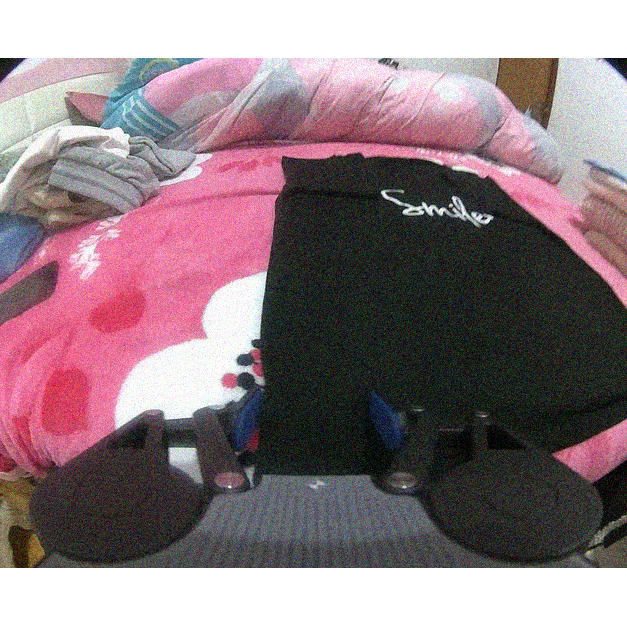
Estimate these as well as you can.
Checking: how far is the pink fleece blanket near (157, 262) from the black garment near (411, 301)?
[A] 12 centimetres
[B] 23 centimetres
[B]
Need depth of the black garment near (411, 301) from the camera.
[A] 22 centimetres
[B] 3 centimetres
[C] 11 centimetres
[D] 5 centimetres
[A]
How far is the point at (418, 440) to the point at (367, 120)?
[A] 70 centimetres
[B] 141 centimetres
[A]
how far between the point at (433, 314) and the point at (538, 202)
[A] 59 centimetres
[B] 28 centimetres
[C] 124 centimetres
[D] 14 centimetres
[A]
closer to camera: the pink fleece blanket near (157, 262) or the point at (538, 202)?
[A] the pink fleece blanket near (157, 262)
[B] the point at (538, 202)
[A]
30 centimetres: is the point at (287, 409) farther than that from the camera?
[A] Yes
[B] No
[B]
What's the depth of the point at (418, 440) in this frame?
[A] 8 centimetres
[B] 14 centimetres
[A]
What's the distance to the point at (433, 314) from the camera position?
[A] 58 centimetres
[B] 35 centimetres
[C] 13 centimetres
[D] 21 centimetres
[D]
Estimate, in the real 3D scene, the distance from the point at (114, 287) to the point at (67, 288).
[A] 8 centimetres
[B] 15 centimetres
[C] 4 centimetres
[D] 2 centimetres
[A]
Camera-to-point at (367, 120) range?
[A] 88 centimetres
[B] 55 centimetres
[B]
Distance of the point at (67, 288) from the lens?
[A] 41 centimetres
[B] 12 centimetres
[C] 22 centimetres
[C]
